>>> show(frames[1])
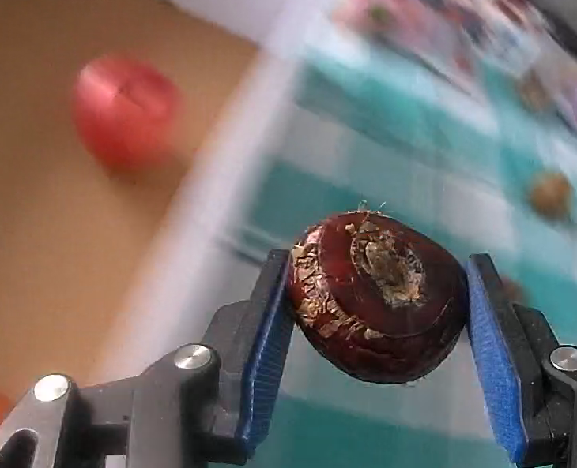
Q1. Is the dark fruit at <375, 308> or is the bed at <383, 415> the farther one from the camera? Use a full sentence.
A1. When the dark fruit at <375, 308> and the bed at <383, 415> are compared by camera distance, the farther is the bed.

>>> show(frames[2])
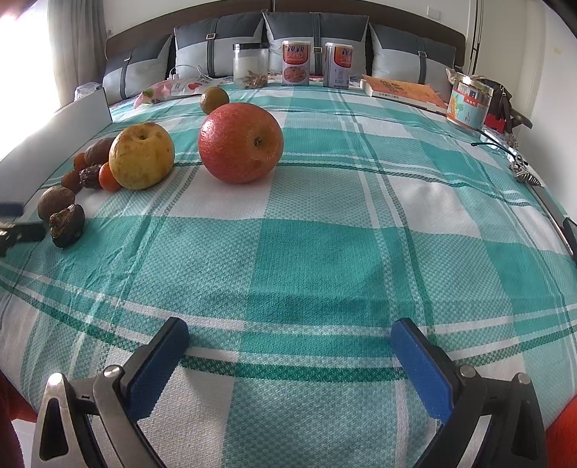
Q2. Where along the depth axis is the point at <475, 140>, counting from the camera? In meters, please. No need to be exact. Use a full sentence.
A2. The point at <475, 140> has a depth from the camera of 0.34 metres.

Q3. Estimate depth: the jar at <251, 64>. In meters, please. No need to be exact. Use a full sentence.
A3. The distance between the lens and the jar at <251, 64> is 0.45 metres.

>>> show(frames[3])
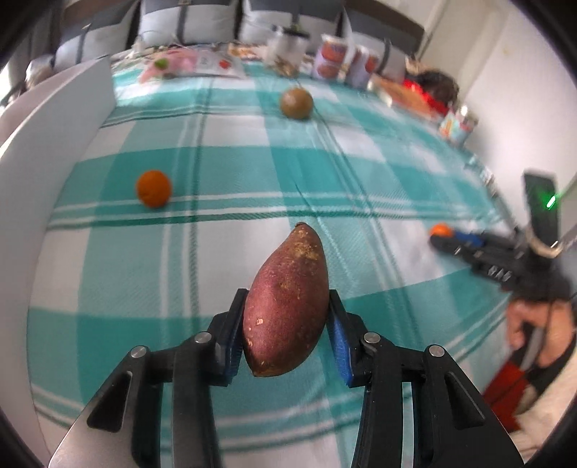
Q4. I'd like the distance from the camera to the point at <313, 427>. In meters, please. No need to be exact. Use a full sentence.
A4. The picture puts the point at <313, 427> at a depth of 0.11 metres.

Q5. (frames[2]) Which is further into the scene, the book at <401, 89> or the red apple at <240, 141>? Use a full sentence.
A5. Of the book at <401, 89> and the red apple at <240, 141>, the more distant from the viewpoint is the book.

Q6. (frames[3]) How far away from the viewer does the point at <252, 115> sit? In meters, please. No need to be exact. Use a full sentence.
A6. Looking through the camera, the point at <252, 115> is about 0.27 metres away.

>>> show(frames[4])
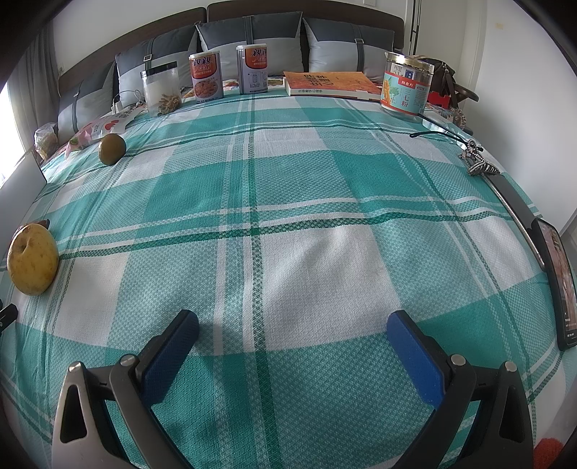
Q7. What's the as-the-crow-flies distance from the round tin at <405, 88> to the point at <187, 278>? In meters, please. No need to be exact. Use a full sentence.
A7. A string stretched from the round tin at <405, 88> to the point at <187, 278> would measure 0.42 metres.

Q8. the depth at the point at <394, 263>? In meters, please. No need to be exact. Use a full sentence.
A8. The camera sees the point at <394, 263> at a depth of 0.13 metres.

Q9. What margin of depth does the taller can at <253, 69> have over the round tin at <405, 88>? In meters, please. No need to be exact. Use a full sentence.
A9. Subtracting the depth of the round tin at <405, 88> from that of the taller can at <253, 69> gives 0.07 metres.

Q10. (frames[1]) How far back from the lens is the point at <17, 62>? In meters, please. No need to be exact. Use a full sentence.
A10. The camera is separated from the point at <17, 62> by 0.33 metres.

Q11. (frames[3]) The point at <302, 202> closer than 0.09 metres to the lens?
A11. no

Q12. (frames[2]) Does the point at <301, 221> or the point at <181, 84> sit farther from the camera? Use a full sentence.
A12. Comparing the point at <181, 84> and the point at <301, 221>, the more distant object is the point at <181, 84>.

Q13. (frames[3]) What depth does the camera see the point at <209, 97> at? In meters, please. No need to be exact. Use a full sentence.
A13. The point at <209, 97> is at a depth of 0.28 metres.

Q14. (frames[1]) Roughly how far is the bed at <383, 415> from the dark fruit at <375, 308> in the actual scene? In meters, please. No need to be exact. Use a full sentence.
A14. Between the bed at <383, 415> and the dark fruit at <375, 308>, the distance is 0.22 metres.

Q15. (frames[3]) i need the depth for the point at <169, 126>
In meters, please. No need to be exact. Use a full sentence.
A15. The distance from the camera to the point at <169, 126> is 0.23 metres.

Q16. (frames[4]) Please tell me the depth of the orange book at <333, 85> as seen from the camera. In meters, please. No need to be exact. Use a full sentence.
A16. The range from the camera to the orange book at <333, 85> is 0.37 metres.

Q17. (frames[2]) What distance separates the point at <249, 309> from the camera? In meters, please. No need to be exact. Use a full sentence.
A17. Along the camera's viewing axis, the point at <249, 309> is 0.11 metres out.

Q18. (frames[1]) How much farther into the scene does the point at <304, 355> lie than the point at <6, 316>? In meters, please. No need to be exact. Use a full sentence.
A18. The offset in depth of the point at <304, 355> relative to the point at <6, 316> is 0.06 metres.

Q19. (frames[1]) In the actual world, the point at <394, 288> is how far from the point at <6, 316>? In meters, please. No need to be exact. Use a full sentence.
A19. The estimated distance from the point at <6, 316> to the point at <394, 288> is 0.22 metres.

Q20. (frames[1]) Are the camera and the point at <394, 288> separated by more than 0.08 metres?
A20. yes

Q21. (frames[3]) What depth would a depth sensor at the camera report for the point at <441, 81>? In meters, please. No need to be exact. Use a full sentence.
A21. Seen from the camera, the point at <441, 81> lies at a depth of 0.89 metres.

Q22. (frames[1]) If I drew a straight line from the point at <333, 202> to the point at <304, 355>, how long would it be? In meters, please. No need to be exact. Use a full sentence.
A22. The actual distance between the point at <333, 202> and the point at <304, 355> is close to 0.13 metres.

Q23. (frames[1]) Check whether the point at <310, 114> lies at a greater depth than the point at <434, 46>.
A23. no

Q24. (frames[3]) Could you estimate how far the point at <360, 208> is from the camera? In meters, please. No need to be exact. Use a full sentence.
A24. The distance between the lens and the point at <360, 208> is 0.22 metres.

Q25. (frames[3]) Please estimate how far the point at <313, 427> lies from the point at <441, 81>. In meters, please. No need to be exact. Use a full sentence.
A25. The actual distance between the point at <313, 427> and the point at <441, 81> is close to 1.69 metres.

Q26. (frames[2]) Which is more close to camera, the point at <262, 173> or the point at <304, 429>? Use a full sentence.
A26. Of the point at <262, 173> and the point at <304, 429>, the lower depth value goes to the point at <304, 429>.

